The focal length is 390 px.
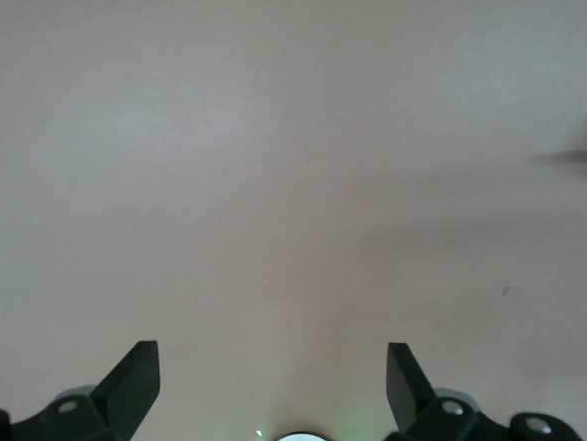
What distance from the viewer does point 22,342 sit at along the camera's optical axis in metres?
0.721

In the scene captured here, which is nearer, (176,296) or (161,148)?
(161,148)

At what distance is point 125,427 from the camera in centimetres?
12.6

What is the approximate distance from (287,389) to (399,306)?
0.258 m

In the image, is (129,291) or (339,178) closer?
(339,178)

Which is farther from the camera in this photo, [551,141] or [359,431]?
[359,431]

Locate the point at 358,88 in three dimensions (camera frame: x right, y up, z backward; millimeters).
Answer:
(102, 207, -605)

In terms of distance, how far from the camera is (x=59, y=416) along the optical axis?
103 millimetres

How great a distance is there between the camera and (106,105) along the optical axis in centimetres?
62.8

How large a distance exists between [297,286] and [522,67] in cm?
49.9

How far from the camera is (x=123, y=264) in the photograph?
0.681 metres

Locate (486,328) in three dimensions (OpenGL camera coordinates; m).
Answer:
(0.338, -0.189, -0.672)

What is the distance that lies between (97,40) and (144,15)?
0.086 metres

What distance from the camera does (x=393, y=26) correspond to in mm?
585

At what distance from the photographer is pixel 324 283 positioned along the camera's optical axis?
2.199ft

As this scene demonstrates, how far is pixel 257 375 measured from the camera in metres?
0.712

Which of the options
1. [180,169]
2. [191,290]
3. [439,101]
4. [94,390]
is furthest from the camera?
[191,290]

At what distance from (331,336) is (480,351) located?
0.266 metres

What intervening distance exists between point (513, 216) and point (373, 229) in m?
0.231

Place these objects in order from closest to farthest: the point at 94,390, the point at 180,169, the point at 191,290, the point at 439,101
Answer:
the point at 94,390
the point at 439,101
the point at 180,169
the point at 191,290

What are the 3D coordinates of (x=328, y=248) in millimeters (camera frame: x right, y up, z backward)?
(59, -47, -658)

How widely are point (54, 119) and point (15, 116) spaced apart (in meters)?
0.066

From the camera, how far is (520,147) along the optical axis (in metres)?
0.610
